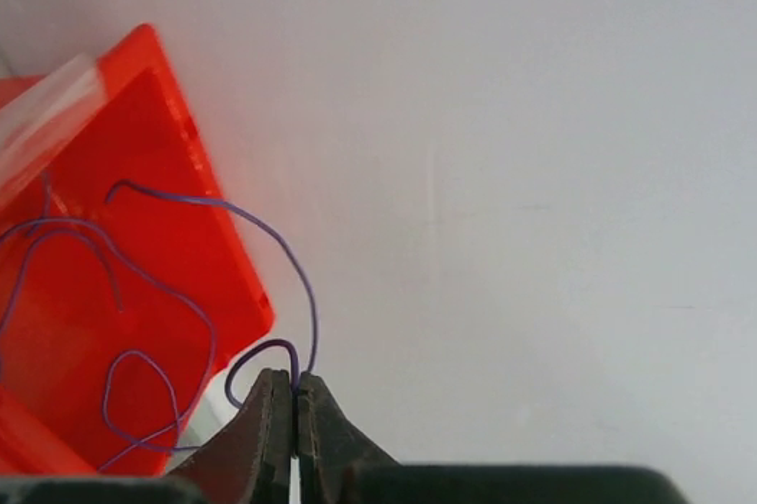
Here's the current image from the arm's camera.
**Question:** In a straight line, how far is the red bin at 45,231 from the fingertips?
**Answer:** About 14.5cm.

